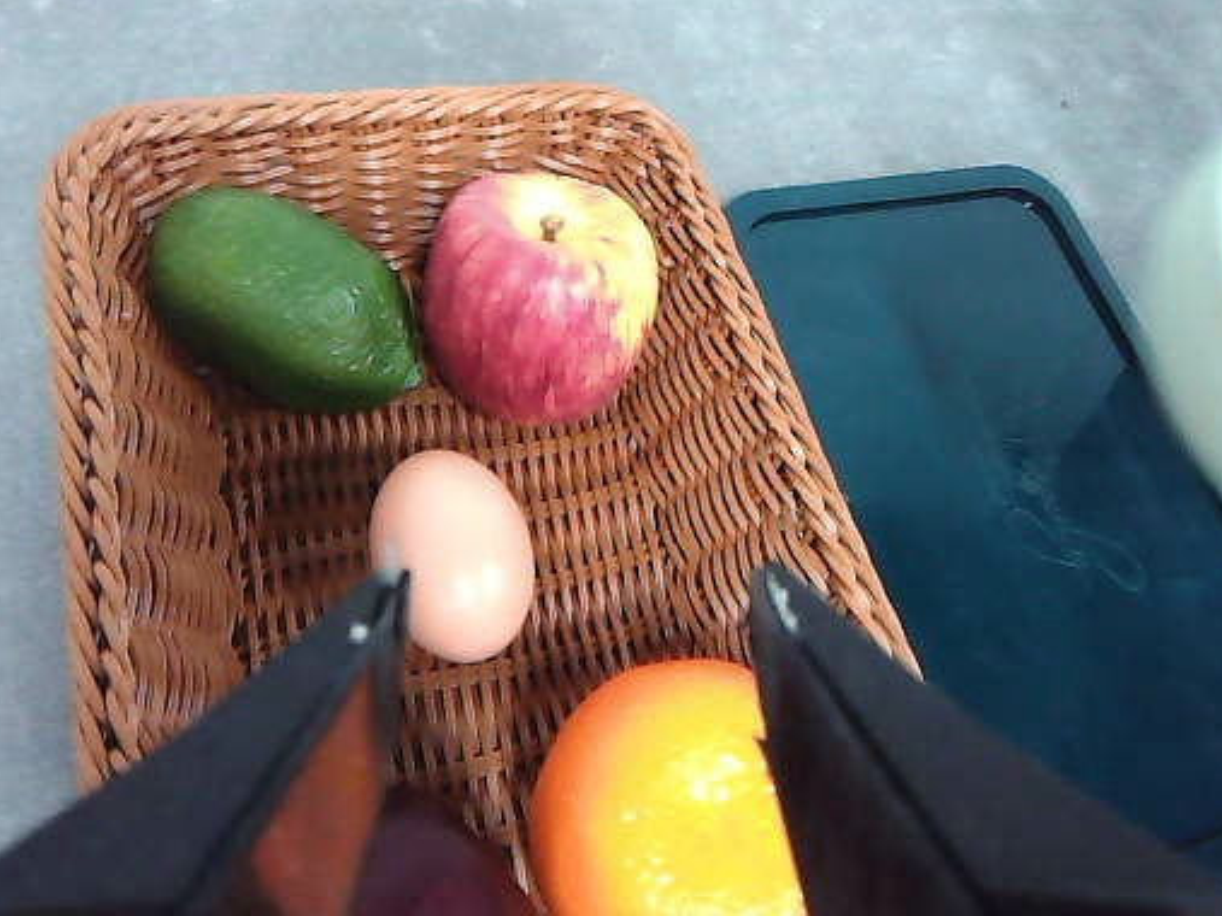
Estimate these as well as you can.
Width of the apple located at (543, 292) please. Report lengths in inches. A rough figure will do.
3 in

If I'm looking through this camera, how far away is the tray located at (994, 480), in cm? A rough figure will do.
39 cm

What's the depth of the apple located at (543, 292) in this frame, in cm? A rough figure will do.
30 cm

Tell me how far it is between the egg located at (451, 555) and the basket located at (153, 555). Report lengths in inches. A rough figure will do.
3 in

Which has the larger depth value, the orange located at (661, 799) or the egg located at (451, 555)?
the egg

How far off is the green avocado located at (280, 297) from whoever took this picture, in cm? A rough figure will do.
30 cm

